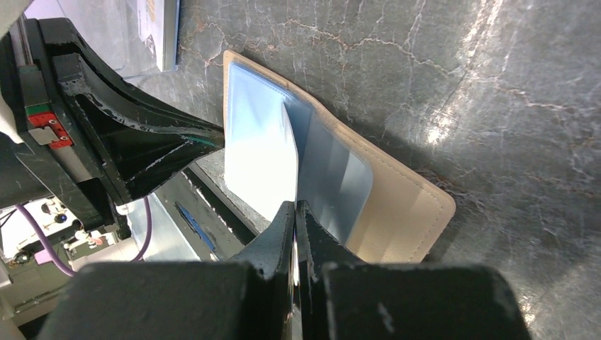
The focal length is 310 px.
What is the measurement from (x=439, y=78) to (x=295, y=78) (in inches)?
2.98

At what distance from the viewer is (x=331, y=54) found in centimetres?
13.5

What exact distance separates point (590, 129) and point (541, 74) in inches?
0.72

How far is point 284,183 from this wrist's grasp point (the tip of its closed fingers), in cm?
3.5

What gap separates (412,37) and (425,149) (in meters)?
0.040

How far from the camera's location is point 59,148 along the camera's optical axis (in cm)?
12.8

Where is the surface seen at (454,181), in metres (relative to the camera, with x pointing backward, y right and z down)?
(-0.109, 0.056, 0.004)

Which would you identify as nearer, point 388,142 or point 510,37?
point 510,37

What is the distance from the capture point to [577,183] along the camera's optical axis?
3.26 inches

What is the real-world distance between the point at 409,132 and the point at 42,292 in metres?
5.398

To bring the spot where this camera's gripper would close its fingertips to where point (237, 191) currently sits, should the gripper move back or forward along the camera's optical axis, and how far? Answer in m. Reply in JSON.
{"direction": "forward", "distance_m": 0.074}

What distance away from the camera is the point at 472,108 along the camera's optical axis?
0.098 metres

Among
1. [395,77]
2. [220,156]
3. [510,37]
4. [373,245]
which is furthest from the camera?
[220,156]

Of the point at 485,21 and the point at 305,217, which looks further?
the point at 305,217

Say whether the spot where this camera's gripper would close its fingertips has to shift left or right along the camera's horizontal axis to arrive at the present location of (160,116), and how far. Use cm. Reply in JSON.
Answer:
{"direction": "left", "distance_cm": 8.0}

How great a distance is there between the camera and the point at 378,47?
11.6cm

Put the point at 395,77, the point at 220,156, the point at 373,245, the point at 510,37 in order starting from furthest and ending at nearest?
the point at 220,156 > the point at 373,245 > the point at 395,77 > the point at 510,37

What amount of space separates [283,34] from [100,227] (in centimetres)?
14.9

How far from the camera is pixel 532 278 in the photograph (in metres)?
0.099

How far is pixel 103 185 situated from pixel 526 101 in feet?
0.653

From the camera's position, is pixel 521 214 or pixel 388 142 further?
pixel 388 142

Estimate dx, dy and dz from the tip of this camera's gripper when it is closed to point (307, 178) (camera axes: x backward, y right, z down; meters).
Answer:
(-0.016, 0.006, -0.013)

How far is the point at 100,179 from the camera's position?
16.9 cm

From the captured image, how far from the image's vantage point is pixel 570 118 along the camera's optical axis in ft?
0.263

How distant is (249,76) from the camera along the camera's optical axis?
6.85 inches

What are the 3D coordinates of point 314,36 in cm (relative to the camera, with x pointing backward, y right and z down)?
(-13.9, 0.7, -6.1)

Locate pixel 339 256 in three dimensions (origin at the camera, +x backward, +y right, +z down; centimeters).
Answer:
(-8.1, 1.1, 2.3)
